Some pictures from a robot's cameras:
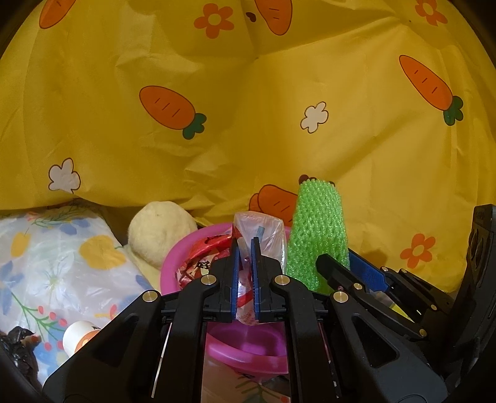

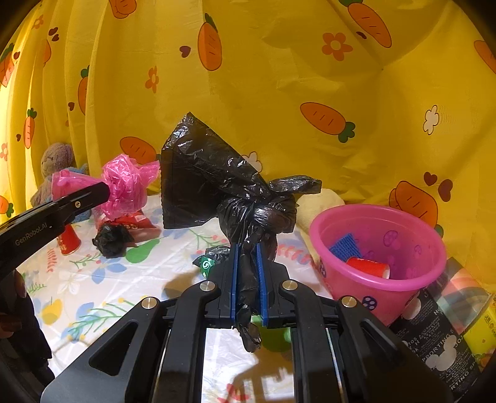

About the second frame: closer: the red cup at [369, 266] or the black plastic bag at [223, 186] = the black plastic bag
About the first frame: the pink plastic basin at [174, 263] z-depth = 7.5 inches
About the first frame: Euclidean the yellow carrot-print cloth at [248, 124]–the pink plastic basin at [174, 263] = 14.1 inches
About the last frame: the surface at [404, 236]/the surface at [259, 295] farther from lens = the surface at [404, 236]
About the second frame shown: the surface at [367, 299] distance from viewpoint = 7.2 inches
